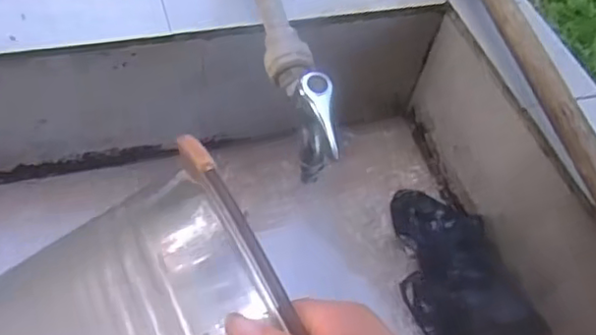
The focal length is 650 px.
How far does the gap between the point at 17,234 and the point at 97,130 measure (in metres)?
0.149

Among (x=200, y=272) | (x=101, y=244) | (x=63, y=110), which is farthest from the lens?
(x=63, y=110)

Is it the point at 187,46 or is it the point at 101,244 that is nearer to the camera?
the point at 101,244

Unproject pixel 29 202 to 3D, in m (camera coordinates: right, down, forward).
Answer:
(-0.308, 0.041, 0.729)

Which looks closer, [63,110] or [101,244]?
[101,244]

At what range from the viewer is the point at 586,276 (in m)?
0.604

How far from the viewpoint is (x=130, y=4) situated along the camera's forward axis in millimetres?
663

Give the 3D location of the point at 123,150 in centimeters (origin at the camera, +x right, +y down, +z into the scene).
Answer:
(-20.7, -2.0, 76.0)

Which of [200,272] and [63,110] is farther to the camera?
[63,110]

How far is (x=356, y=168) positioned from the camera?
80.2cm

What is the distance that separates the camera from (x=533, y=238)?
0.666m

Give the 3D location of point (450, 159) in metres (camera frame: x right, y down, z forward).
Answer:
(0.179, -0.009, 0.779)

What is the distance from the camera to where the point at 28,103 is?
65.2 centimetres

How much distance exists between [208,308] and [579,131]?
38.8 centimetres

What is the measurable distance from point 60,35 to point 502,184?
0.474 m

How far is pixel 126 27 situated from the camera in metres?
0.646

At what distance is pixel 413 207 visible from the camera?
753 millimetres

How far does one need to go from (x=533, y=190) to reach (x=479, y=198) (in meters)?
0.095

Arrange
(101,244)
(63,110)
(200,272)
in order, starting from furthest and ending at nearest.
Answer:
(63,110)
(101,244)
(200,272)

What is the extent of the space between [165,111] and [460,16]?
0.335 meters

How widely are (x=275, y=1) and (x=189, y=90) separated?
190 mm

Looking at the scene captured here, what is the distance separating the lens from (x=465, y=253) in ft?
2.315

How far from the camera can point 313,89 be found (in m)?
0.466
